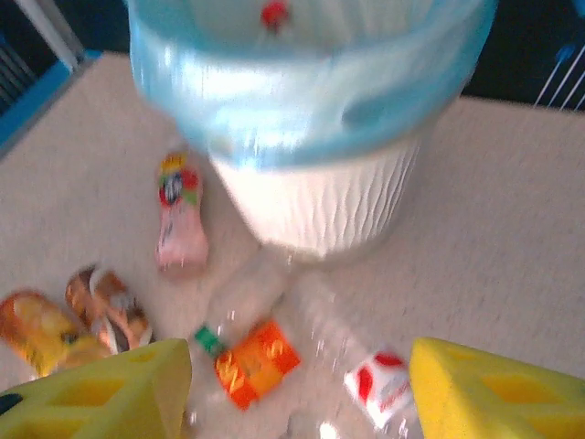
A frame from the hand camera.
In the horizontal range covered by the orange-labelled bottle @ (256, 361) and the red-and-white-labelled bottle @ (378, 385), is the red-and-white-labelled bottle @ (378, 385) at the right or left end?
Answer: Right.
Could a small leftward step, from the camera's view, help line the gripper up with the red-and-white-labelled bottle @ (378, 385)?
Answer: No.
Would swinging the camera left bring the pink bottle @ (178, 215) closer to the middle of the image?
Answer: Yes.
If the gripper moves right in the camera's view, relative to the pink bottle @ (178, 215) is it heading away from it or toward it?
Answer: Away from it.
